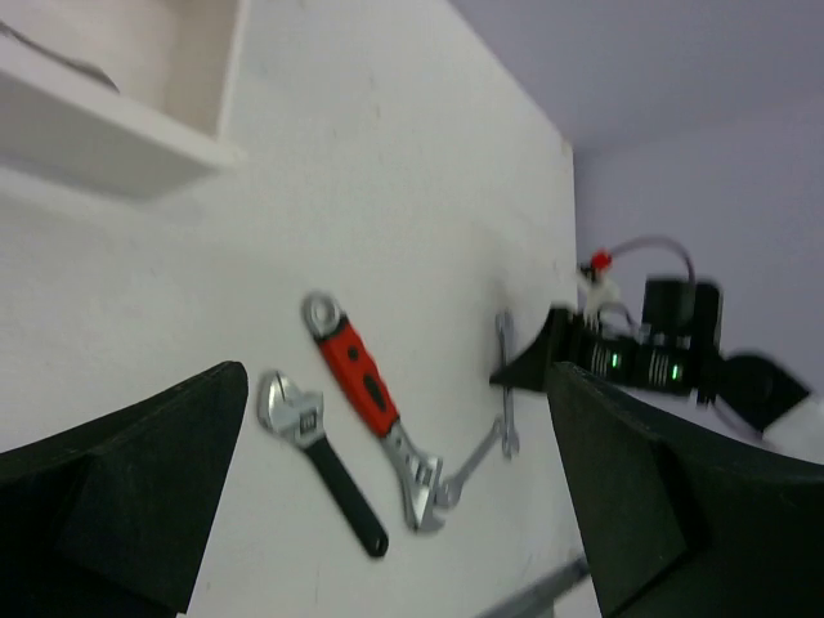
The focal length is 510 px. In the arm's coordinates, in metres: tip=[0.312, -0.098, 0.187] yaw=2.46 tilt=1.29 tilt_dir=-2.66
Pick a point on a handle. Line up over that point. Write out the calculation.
Handle: at (355, 509)
Spot straight below the gripper: (112, 391)
Offset right in the picture ≈ 0.185 m
Offset up in the picture ≈ -0.085 m
Picture right, in the arm's axes = (cos(yaw), sin(yaw)) = (cos(2.46), sin(2.46)) = (-0.777, 0.630)
Picture up, in the arm's axes = (-sin(yaw), cos(yaw)) = (-0.630, -0.777)
Move = offset right × picture right + offset up × picture up = 0.185 × (-0.777, 0.630) + (-0.085) × (-0.630, -0.777) = (-0.090, 0.183) m
Target = tip + move = (0.312, -0.098) + (-0.090, 0.183) = (0.222, 0.085) m
Distance to move = √((-0.090)² + 0.183²) = 0.204 m
Already lined up (within 0.02 m)? 0.204 ≥ 0.02, so no
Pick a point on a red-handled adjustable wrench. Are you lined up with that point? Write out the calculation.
Red-handled adjustable wrench: at (344, 353)
Spot straight below the gripper: (112, 391)
Offset right in the picture ≈ 0.159 m
Offset up in the picture ≈ 0.035 m
Picture right, in the arm's axes = (cos(yaw), sin(yaw)) = (cos(2.46), sin(2.46)) = (-0.777, 0.630)
Picture up, in the arm's axes = (-sin(yaw), cos(yaw)) = (-0.630, -0.777)
Move = offset right × picture right + offset up × picture up = 0.159 × (-0.777, 0.630) + 0.035 × (-0.630, -0.777) = (-0.146, 0.073) m
Target = tip + move = (0.312, -0.098) + (-0.146, 0.073) = (0.166, -0.025) m
Distance to move = √((-0.146)² + 0.073²) = 0.163 m
Lined up (within 0.02 m)? 0.163 ≥ 0.02, so no
